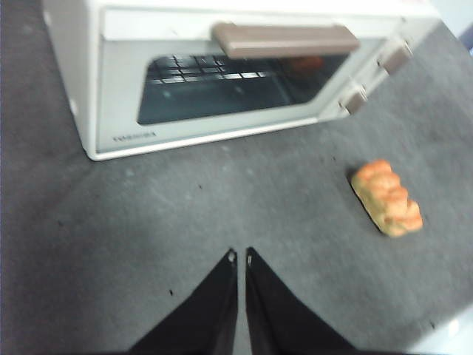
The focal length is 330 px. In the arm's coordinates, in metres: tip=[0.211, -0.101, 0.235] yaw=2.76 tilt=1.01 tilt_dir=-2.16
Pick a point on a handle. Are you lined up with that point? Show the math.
Handle: pixel (284, 41)
Where the gripper would land, going straight down: (166, 343)
Offset right in the picture ≈ 0.037 m
Offset up in the picture ≈ 0.173 m
Picture right, in the arm's axes = (cos(yaw), sin(yaw)) = (cos(2.76), sin(2.76)) = (-0.928, 0.372)
Picture up, in the arm's axes = (-sin(yaw), cos(yaw)) = (-0.372, -0.928)
Move = offset right × picture right + offset up × picture up = 0.037 × (-0.928, 0.372) + 0.173 × (-0.372, -0.928) = (-0.099, -0.147) m
Goal = tip + move = (0.211, -0.101) + (-0.099, -0.147) = (0.112, -0.248) m
Distance to move = √((-0.099)² + (-0.147)²) = 0.177 m
Lined up (within 0.02 m)? 0.177 ≥ 0.02, so no
